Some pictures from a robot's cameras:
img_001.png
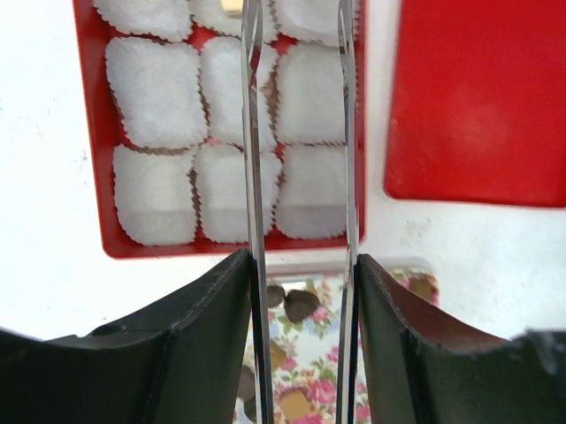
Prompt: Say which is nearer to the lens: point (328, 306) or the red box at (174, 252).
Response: the red box at (174, 252)

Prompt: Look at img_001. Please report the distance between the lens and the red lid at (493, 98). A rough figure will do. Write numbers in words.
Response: three hundred forty-two millimetres

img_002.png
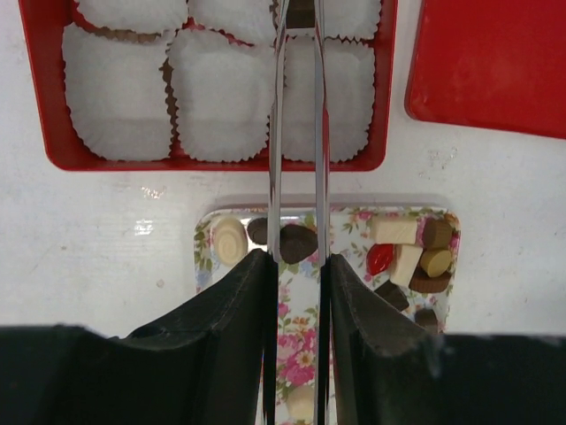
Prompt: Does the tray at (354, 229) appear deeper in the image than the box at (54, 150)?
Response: yes

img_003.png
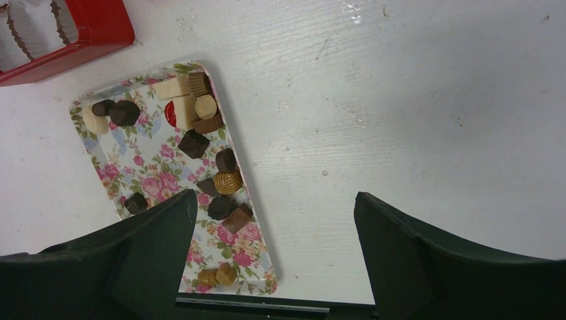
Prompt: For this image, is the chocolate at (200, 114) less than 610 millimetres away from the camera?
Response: yes

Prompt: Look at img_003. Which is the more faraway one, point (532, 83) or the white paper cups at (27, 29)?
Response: the white paper cups at (27, 29)

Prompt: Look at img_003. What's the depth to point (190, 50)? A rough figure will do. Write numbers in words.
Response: two hundred ninety-nine millimetres

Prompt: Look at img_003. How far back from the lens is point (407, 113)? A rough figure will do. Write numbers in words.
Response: two hundred fifty-eight millimetres

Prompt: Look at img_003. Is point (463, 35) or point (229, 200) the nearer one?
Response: point (463, 35)

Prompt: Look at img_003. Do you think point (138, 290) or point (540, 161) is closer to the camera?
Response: point (138, 290)

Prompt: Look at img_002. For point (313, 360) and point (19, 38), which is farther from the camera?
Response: point (313, 360)

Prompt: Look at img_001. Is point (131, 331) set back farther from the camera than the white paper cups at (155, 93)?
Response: no

